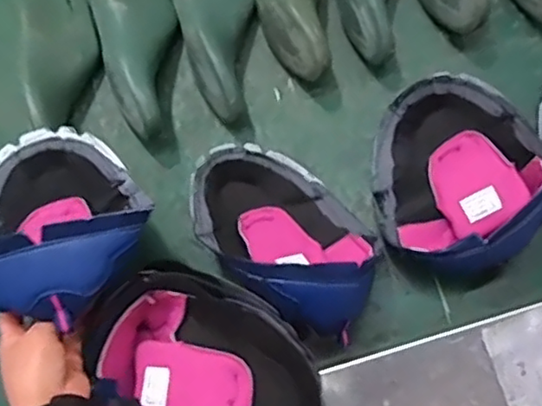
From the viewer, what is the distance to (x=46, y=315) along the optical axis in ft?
1.72

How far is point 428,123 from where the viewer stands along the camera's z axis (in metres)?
0.68

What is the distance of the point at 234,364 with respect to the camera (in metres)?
0.54

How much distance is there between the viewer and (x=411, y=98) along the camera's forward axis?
2.203 feet

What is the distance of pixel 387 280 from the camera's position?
665 mm

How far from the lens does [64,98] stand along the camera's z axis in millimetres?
675

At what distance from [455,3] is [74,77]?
41.2 centimetres

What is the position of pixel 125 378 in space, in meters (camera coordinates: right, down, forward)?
(-0.126, 0.152, 0.548)

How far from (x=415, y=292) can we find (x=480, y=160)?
149 mm

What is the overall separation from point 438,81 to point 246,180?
0.743 feet

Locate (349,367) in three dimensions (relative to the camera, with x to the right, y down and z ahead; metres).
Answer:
(0.076, 0.161, 0.614)

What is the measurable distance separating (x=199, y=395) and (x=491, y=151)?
366 mm

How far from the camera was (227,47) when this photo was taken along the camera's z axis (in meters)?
0.69

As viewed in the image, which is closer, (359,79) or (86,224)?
(86,224)

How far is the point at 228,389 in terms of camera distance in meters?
0.53

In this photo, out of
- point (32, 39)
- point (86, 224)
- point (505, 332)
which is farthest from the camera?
point (32, 39)

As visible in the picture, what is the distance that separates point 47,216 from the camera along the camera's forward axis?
60.7cm

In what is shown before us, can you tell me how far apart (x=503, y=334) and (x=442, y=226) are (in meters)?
0.12

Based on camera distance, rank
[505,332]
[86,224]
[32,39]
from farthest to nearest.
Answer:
[32,39], [505,332], [86,224]

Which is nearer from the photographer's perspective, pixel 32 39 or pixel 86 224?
pixel 86 224

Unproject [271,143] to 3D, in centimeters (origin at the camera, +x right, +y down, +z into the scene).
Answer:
(0.1, -6.6, 70.3)

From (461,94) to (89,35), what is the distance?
407mm
